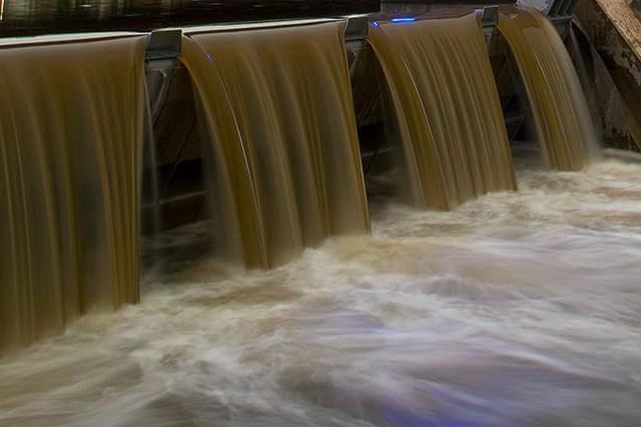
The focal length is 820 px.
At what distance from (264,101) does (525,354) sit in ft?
13.7

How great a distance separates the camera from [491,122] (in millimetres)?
11146

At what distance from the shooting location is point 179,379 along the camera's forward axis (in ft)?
19.4

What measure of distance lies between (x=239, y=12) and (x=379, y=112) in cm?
2007

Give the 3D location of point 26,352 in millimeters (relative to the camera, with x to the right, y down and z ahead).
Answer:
(-2098, 999, 6655)

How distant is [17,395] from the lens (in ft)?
19.5

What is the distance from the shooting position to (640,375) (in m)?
5.28

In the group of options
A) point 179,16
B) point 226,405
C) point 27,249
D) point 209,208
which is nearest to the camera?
point 226,405

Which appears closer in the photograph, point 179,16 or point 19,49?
point 19,49

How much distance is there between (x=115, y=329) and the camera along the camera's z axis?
6971mm

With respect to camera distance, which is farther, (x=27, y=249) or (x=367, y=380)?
(x=27, y=249)

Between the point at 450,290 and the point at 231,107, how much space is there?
2.87 m

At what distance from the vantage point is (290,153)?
28.9 feet

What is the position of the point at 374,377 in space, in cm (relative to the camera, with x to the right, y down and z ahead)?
(38, 109, 565)

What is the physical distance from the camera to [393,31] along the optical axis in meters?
10.4

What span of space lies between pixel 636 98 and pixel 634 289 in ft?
22.9

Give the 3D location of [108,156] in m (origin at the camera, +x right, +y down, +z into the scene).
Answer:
(-1.76, -0.50, 7.48)

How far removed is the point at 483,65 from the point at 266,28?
3597mm

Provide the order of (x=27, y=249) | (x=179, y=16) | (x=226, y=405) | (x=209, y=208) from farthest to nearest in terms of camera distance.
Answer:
(x=179, y=16) → (x=209, y=208) → (x=27, y=249) → (x=226, y=405)

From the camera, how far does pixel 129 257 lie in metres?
7.49

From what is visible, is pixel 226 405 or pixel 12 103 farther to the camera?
pixel 12 103

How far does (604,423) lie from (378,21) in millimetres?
7455

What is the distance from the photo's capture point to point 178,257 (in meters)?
8.63
